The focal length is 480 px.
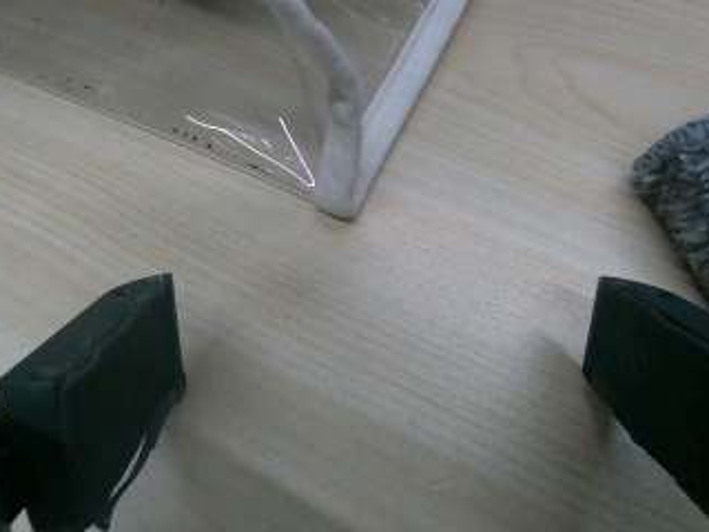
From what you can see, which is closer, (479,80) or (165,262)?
(165,262)

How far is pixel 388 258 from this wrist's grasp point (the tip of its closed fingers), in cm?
0.9

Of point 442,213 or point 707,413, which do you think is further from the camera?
point 442,213

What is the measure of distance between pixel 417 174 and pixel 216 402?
0.245 feet

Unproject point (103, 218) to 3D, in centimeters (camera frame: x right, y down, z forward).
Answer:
(-6.3, -1.2, 11.8)

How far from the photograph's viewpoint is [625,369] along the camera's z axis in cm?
7.8

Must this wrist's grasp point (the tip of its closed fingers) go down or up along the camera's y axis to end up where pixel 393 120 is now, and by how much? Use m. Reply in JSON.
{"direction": "up", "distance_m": 0.047}

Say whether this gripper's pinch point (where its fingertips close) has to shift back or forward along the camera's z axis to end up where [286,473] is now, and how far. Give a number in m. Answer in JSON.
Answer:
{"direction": "back", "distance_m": 0.021}

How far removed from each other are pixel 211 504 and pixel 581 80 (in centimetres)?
14.9

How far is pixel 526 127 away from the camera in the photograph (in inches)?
5.34

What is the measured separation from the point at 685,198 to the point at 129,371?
117 millimetres

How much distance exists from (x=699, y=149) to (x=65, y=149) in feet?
0.509

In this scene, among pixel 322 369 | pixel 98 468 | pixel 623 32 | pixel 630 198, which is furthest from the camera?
pixel 623 32

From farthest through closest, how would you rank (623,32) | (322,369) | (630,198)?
(623,32) > (630,198) > (322,369)

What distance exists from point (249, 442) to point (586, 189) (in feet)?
0.336

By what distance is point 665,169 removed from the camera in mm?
113

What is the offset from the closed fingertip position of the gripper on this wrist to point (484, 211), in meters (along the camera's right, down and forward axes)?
(0.027, -0.020, 0.009)

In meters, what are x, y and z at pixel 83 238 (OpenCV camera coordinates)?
(-0.066, -0.007, 0.115)

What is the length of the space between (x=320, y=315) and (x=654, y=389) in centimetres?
6.3

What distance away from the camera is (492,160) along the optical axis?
0.425 ft

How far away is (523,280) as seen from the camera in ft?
0.371

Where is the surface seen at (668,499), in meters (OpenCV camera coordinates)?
(0.059, 0.044, 0.092)

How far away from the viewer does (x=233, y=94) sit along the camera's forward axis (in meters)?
0.139

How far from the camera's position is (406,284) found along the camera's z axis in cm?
11.2

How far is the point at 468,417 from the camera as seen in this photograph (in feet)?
0.321

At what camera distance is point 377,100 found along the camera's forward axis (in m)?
0.139
